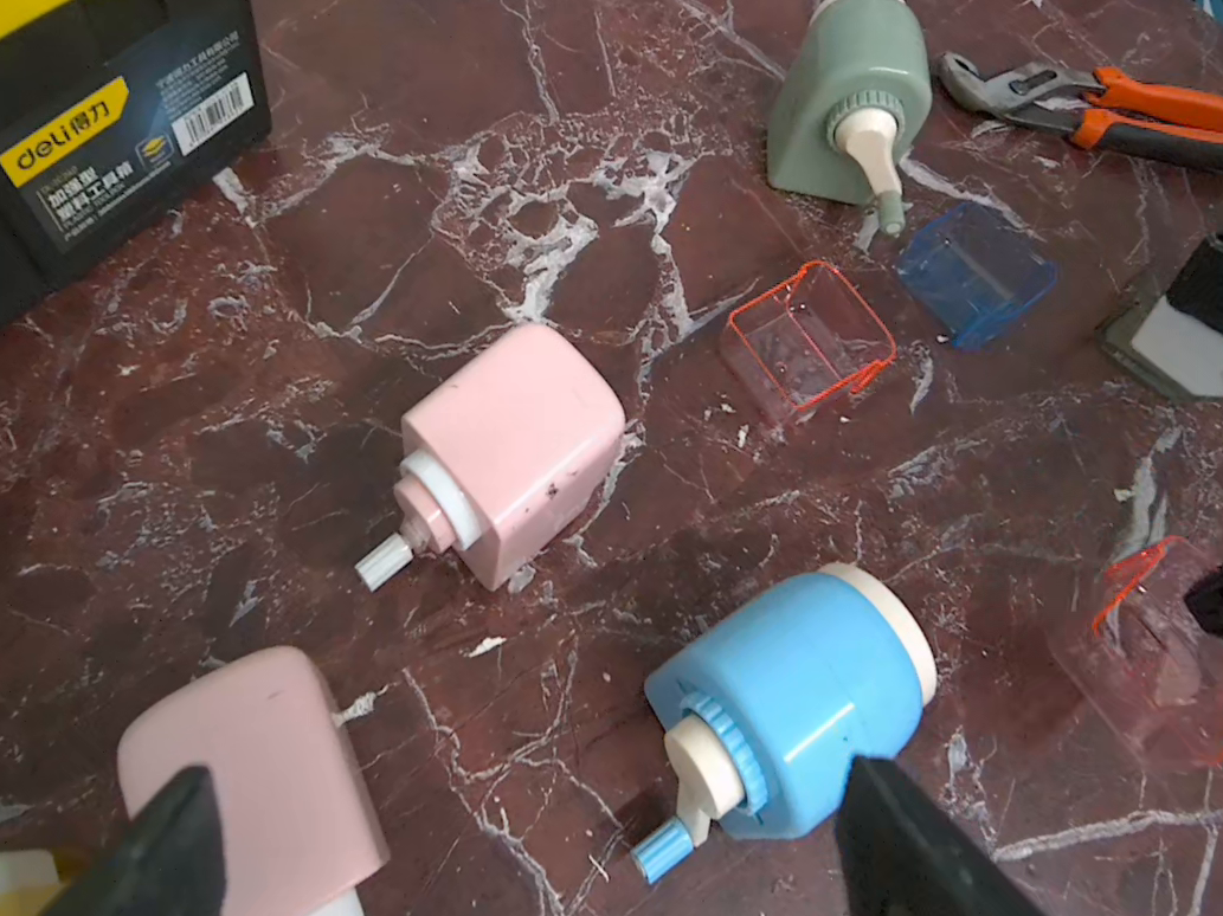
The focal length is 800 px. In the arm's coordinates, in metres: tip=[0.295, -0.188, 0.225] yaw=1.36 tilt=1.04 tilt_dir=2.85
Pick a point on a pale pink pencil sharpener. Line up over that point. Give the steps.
Pale pink pencil sharpener: pixel (515, 437)
Going straight down, the gripper lands at: (452, 847)
Offset right in the image: about 0.012 m
Offset up in the image: about 0.108 m
Image right, in the arm's axes = (cos(yaw), sin(yaw)) = (cos(1.36), sin(1.36)) = (0.209, 0.978)
Image up, in the arm's axes = (-sin(yaw), cos(yaw)) = (-0.978, 0.209)
Move = offset right * image right + offset up * image up = 0.012 * (0.209, 0.978) + 0.108 * (-0.978, 0.209) = (-0.103, 0.034) m
Goal = tip + move = (0.295, -0.188) + (-0.103, 0.034) = (0.192, -0.154) m
Length of the move = sqrt((-0.103)^2 + 0.034^2) = 0.108 m
Already lined up (within 0.02 m)? 0.108 >= 0.02, so no
